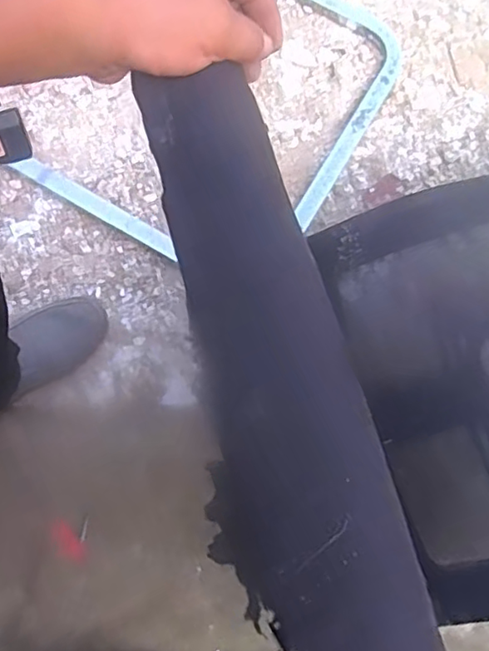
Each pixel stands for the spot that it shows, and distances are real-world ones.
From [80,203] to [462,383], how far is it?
1.890 feet

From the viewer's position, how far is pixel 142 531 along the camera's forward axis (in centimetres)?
73.6

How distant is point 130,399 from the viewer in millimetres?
780

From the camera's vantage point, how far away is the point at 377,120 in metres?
0.952

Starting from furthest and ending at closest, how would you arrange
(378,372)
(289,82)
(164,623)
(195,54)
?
1. (289,82)
2. (378,372)
3. (164,623)
4. (195,54)

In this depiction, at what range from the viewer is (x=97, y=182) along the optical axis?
87.2 centimetres

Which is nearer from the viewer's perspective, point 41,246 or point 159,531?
point 159,531

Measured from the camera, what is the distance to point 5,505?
2.321ft

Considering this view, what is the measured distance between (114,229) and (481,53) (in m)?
0.676

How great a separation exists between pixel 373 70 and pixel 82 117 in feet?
1.525

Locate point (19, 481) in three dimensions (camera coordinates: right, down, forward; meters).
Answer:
(-0.281, 0.194, 0.722)

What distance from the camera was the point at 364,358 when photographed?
0.828m

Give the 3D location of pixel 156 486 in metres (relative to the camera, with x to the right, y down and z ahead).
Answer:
(-0.112, 0.201, 0.745)

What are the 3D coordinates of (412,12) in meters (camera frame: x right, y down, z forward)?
(0.276, -0.525, 1.019)

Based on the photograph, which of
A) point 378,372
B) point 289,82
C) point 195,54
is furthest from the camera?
point 289,82

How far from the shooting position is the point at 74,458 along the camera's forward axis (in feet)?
2.434

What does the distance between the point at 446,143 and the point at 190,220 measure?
0.725m

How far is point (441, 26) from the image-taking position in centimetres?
101.7

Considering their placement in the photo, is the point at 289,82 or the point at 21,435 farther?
the point at 289,82

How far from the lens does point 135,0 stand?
0.298m

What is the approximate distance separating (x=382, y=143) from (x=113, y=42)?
717 millimetres

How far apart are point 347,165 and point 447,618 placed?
61.5 cm
